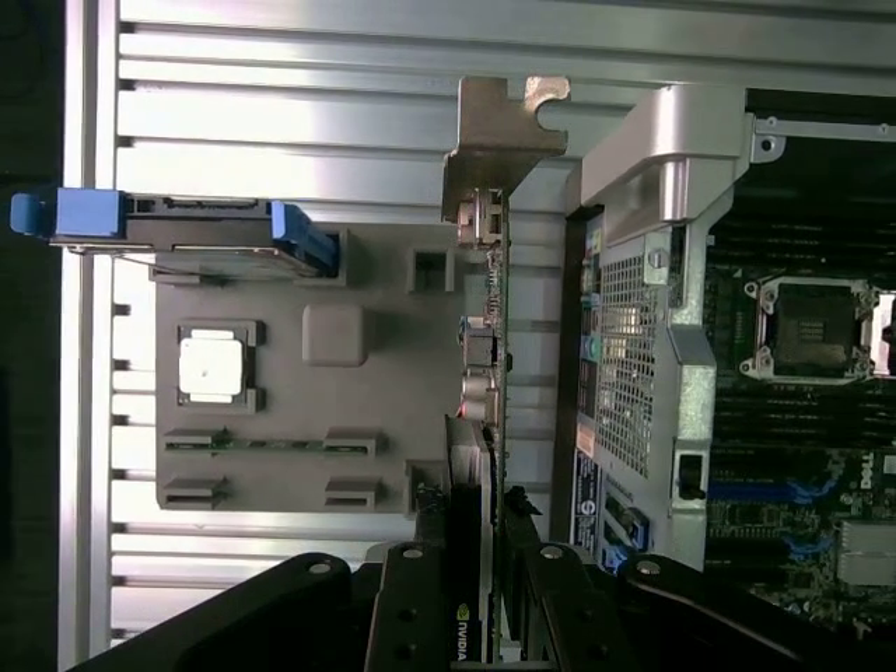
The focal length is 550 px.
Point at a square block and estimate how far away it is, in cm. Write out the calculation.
Location: (331, 325)
Edge pixels: (334, 304), (334, 366)
Apparent span = 366 - 304 = 62 px
Actual span ≈ 2.8 cm
Depth = focal length × actual span / apparent span = 550 × 2.8 / 62 = 24.8 cm
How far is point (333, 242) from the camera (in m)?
0.35
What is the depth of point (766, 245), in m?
0.38
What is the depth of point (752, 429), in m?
0.39
